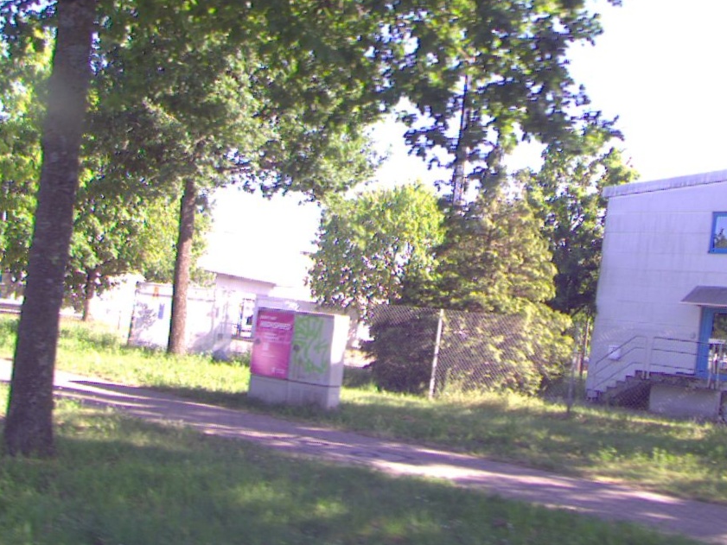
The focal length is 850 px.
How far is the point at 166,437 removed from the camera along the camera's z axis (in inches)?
341

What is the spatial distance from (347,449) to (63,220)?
13.4ft

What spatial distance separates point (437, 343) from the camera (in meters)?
16.9

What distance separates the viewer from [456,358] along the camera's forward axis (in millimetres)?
17139

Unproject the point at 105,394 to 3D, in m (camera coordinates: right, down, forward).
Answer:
(-3.60, 1.66, 12.15)

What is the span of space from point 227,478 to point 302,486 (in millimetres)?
600

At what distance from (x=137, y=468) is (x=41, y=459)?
706 millimetres

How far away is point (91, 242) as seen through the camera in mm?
36470

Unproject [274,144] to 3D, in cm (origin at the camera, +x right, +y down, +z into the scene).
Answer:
(-168, -233, 1682)

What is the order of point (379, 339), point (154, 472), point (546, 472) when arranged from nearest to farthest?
point (154, 472) < point (546, 472) < point (379, 339)

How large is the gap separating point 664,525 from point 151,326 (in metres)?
17.4

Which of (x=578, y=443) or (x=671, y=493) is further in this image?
(x=578, y=443)

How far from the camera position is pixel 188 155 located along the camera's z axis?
14652 mm

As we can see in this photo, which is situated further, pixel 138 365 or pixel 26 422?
pixel 138 365

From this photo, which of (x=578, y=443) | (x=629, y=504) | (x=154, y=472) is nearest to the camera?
(x=154, y=472)

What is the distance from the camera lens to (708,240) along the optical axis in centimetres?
2516

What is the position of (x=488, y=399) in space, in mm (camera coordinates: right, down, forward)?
(2447, 2377, 16314)

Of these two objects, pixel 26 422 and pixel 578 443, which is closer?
pixel 26 422

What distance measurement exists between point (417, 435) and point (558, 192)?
2280 cm

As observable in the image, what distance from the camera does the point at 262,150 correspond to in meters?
16.2

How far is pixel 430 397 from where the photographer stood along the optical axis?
1688 cm

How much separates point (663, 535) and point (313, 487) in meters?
2.76

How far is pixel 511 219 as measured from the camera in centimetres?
1949
